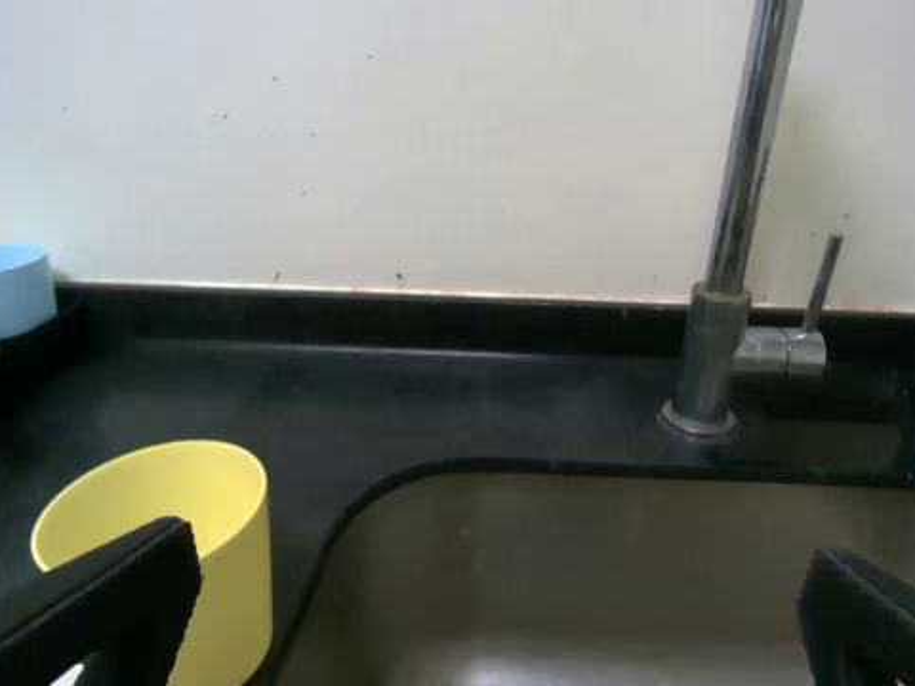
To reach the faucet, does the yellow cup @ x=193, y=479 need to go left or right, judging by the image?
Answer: right
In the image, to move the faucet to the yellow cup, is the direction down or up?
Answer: down
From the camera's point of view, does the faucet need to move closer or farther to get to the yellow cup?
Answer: closer
